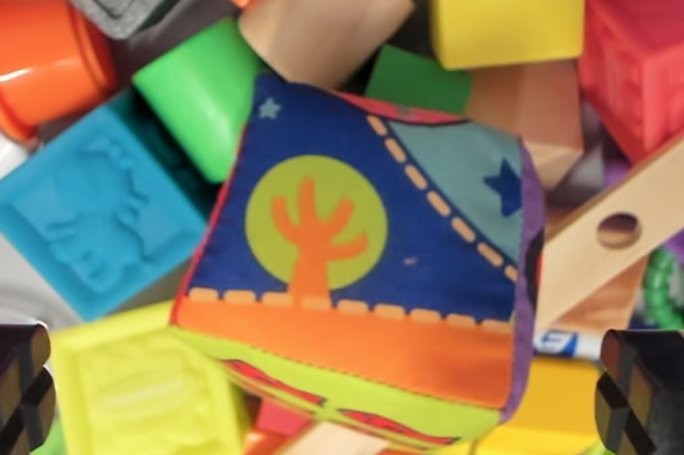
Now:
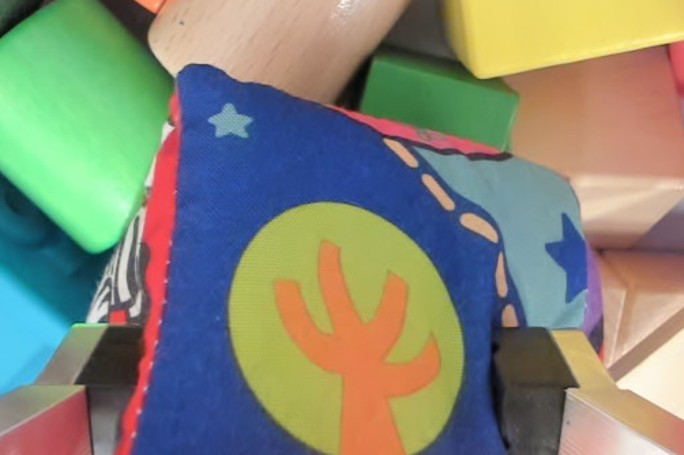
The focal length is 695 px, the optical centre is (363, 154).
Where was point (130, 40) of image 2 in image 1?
[227, 24]
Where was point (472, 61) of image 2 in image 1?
[442, 59]
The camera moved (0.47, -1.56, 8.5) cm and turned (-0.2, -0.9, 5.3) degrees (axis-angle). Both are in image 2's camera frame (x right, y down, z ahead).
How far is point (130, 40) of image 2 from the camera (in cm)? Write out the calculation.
In image 1: (227, 24)
Lens distortion: small
Without the rotation = (227, 24) rotated by (0.2, 0.9, -5.3) degrees = (227, 34)
Parallax in x = 227 - 130 = 97 px
Pixels from centre = 227 - 363 = -136 px
Depth = (focal length * move right - pixels from centre * move ahead) / parallax = (695 * 0.47 - (-136) * 8.5) / 97 = (326.65 - (-1156)) / 97 = 1482.65 / 97 = 15.3 cm
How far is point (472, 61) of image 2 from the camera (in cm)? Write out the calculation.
In image 1: (442, 59)
Lens distortion: small
Without the rotation = (442, 59) rotated by (0.2, 0.9, -5.3) degrees = (444, 49)
Parallax in x = 444 - 472 = -28 px
Pixels from centre = 444 - 363 = 81 px
Depth = (focal length * move right - pixels from centre * move ahead) / parallax = (695 * 0.47 - 81 * 8.5) / (-28) = (326.65 - 688.5) / (-28) = -361.85 / (-28) = 12.9 cm
